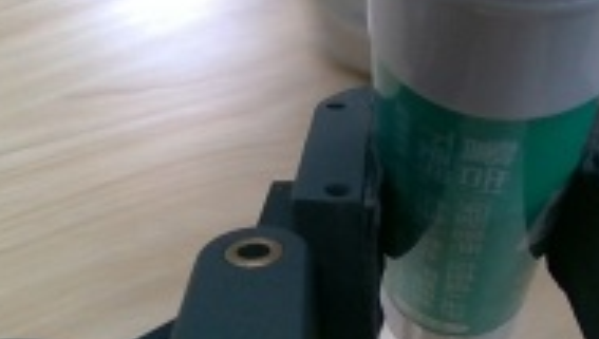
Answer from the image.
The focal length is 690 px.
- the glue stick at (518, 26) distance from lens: 6 cm
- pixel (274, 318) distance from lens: 7 cm
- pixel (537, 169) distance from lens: 7 cm
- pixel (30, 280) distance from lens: 18 cm
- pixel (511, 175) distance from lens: 8 cm
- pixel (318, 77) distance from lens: 22 cm
